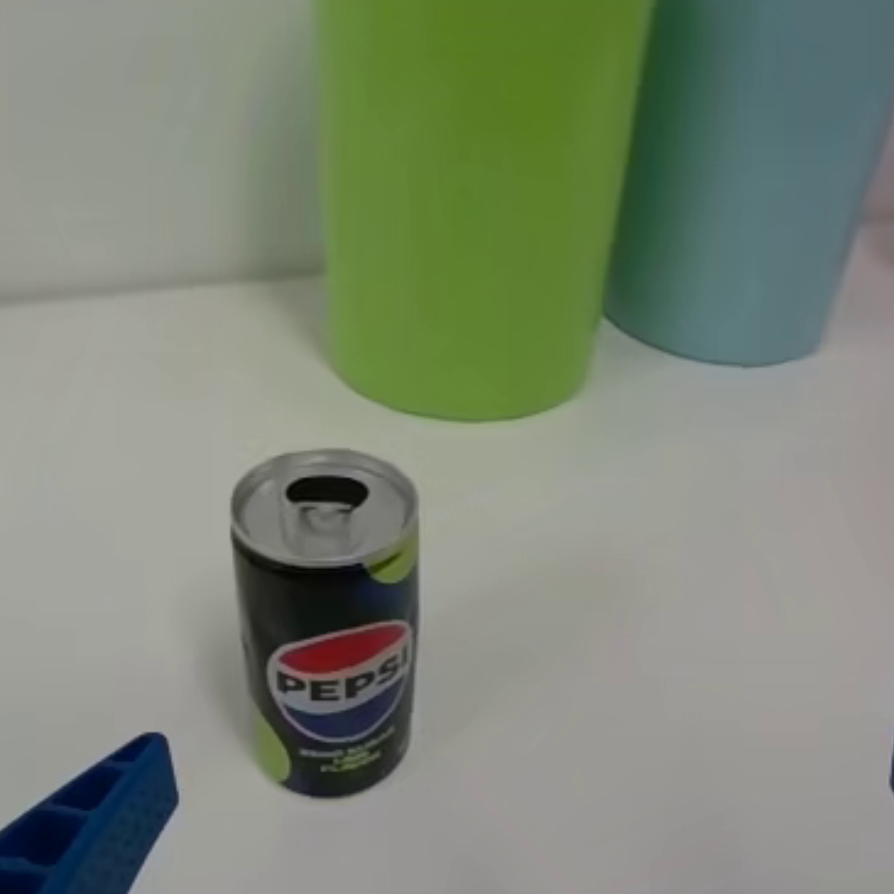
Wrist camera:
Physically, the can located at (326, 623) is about 11.0 cm in length.
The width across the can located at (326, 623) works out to 5.0 cm.
